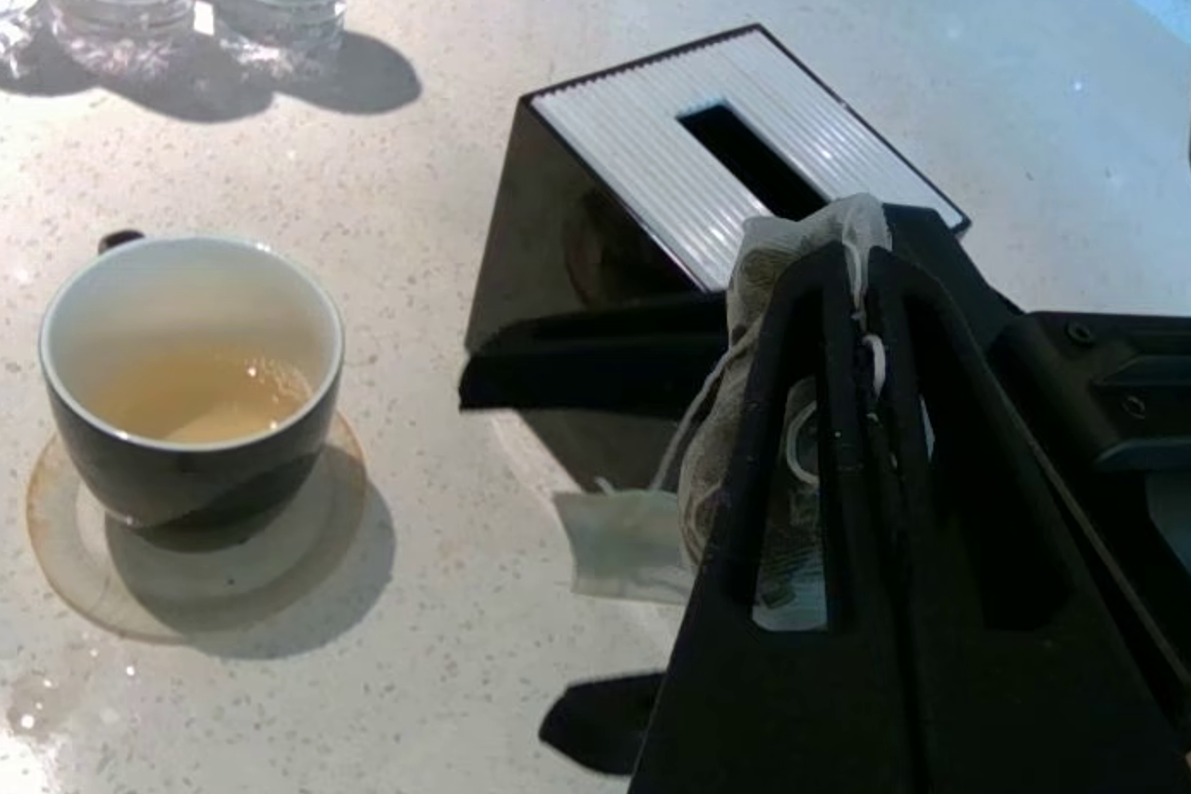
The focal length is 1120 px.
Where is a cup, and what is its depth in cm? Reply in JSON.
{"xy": [189, 325], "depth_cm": 40.8}
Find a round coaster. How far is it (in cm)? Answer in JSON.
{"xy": [160, 586], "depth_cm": 41.2}
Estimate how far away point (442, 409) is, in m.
0.497
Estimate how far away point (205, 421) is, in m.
0.421
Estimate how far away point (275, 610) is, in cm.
42.3
